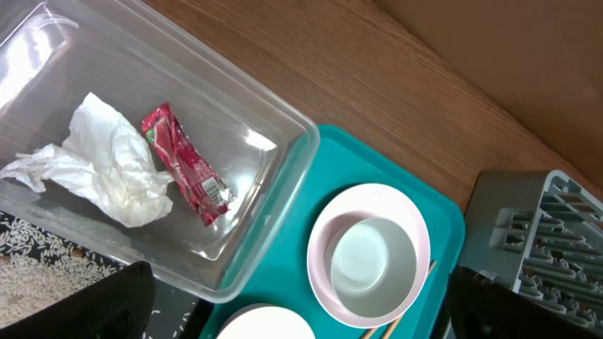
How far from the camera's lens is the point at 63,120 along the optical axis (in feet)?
1.02

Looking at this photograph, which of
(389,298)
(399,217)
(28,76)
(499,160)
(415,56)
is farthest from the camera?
(499,160)

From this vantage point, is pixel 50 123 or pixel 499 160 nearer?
pixel 50 123

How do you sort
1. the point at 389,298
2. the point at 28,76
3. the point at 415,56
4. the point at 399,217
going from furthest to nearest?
the point at 415,56, the point at 399,217, the point at 389,298, the point at 28,76

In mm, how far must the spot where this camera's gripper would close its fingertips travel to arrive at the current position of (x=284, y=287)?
305

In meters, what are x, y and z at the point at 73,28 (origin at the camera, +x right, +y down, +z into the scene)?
(-0.240, -0.149, 0.317)

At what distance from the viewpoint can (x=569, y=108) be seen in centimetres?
46.0

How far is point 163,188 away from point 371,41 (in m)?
0.35

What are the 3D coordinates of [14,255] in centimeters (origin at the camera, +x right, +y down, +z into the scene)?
(-27.6, 8.2, 29.0)

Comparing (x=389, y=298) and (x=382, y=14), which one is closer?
(x=389, y=298)

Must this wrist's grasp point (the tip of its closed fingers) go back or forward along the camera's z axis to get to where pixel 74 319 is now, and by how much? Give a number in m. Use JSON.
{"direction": "back", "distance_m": 0.032}

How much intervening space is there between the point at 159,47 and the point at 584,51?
0.50 m

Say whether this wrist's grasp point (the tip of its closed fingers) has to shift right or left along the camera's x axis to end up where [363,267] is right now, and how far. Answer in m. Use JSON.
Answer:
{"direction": "right", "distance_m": 0.082}

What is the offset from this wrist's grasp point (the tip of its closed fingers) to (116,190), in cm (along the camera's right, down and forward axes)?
(-17.7, -1.4, 19.5)

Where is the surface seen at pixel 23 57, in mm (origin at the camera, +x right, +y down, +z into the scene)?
(-277, -112, 301)

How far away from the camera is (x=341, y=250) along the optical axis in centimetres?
39.9

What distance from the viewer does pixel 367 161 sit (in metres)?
0.43

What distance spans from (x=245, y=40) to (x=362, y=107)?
7.13 inches

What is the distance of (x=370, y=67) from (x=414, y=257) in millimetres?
272

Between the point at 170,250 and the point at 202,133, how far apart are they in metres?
0.14

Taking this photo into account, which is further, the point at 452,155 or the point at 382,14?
the point at 452,155

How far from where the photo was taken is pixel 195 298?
0.34m

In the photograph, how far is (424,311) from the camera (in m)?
0.44

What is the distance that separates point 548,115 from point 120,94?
619 mm

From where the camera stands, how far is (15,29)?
299 mm

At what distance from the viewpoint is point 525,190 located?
0.42m

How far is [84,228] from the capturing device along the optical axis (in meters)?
0.28
